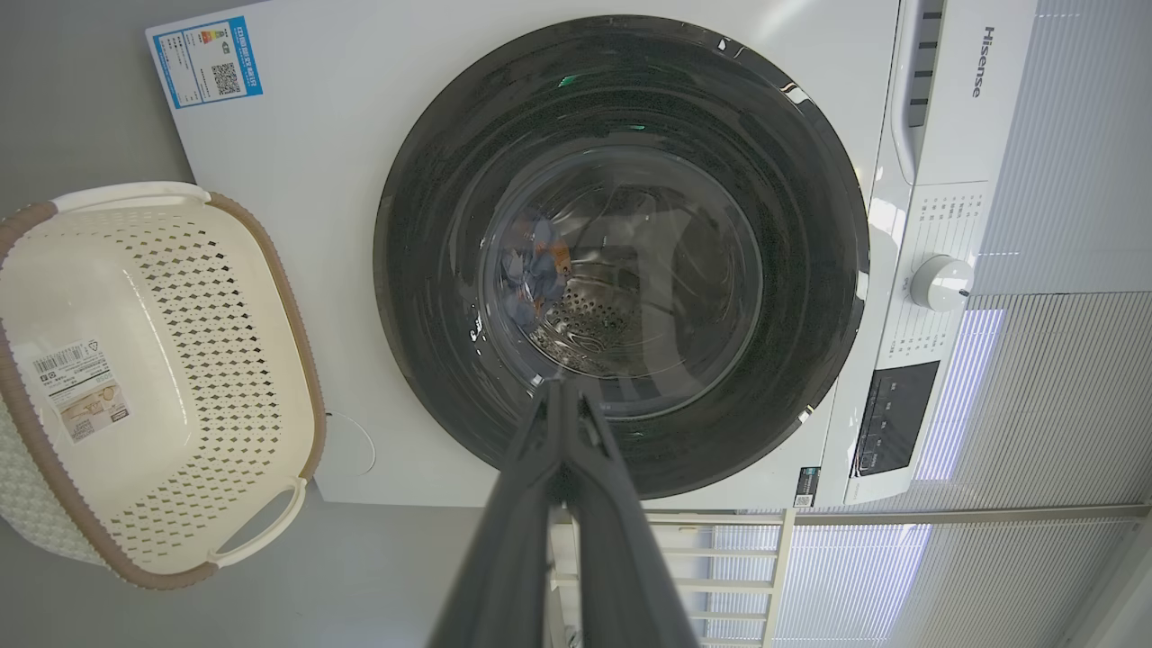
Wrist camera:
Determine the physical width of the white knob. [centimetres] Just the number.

5.3

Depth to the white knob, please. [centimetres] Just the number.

39.2

